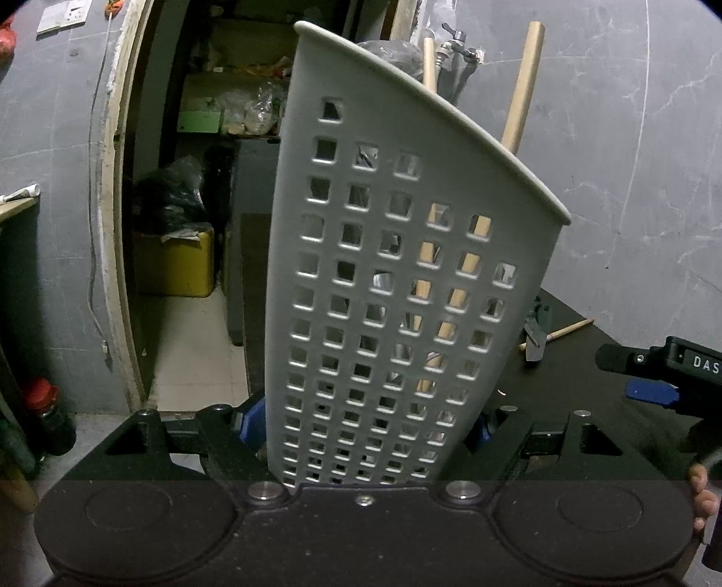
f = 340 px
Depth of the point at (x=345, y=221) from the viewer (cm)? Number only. 7.4
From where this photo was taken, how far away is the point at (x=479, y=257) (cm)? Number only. 7.3
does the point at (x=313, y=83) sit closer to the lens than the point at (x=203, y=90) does Yep
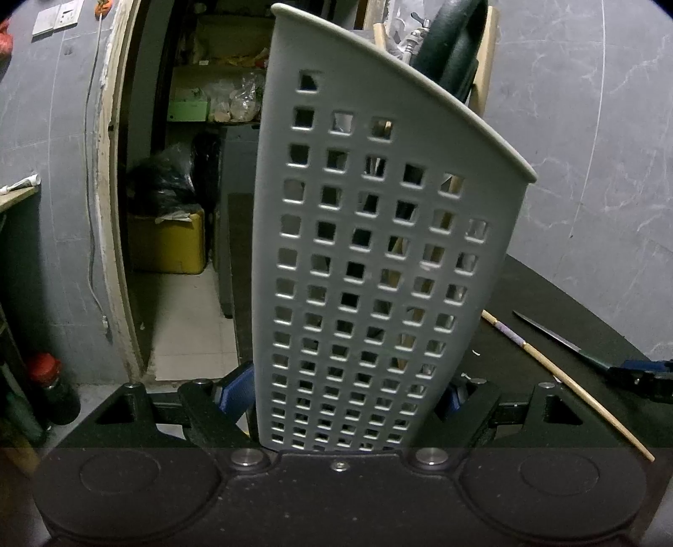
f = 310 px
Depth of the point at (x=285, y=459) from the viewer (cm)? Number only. 5.9
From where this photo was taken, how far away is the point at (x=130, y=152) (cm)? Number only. 148.2
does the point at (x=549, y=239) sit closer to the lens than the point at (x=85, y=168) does Yep
